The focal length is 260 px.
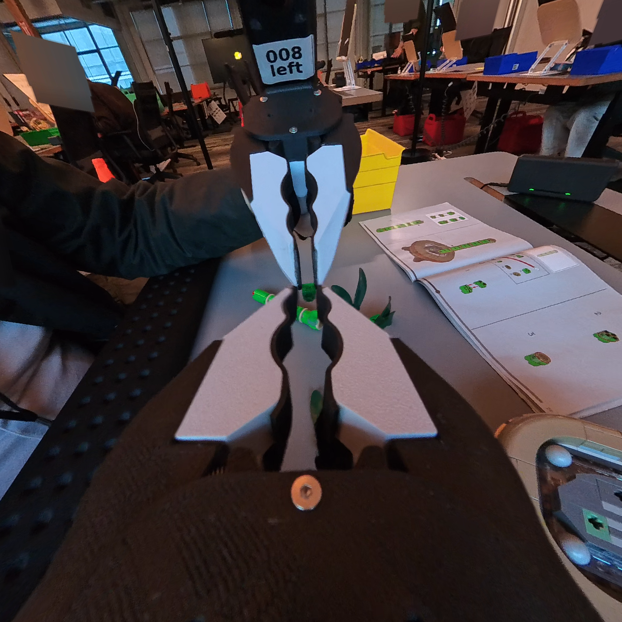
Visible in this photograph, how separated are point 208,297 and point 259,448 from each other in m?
0.315

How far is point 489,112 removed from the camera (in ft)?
8.352

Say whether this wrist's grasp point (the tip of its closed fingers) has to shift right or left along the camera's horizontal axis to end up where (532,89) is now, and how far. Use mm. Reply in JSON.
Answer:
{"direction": "right", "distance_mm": 1586}

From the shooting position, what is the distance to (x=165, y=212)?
1.094 ft

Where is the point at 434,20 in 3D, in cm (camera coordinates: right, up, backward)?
(135.9, 320.2, -287.7)

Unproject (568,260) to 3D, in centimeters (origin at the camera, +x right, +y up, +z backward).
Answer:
(30.0, 5.9, -30.3)

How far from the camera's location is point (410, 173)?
635mm

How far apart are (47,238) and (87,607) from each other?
16.32 inches

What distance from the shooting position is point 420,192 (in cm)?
54.3

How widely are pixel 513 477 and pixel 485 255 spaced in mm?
366

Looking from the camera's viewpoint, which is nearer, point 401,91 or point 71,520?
point 71,520

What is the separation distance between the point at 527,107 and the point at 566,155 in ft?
6.857

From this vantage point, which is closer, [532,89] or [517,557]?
[517,557]

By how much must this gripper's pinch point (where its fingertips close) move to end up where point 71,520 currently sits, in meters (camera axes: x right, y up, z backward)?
(-0.151, -0.147, -0.013)

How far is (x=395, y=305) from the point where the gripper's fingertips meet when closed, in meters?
0.186

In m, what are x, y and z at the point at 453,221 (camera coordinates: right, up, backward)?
(0.238, 0.151, -0.437)

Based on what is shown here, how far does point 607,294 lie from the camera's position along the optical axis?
0.905 feet

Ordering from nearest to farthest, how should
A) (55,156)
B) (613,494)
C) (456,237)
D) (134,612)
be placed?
(134,612) < (613,494) < (456,237) < (55,156)

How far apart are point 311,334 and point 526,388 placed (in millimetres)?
197

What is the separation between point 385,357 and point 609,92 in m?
2.670

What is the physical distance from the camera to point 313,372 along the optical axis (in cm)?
25.3

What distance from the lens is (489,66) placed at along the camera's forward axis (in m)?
2.062

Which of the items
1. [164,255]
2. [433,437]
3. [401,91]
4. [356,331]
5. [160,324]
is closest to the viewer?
[433,437]

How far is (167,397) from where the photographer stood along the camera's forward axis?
74mm

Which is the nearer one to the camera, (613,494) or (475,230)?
(613,494)

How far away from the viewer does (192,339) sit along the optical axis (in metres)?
0.295

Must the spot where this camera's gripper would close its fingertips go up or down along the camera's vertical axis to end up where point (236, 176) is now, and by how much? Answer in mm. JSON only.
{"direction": "up", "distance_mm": 76}
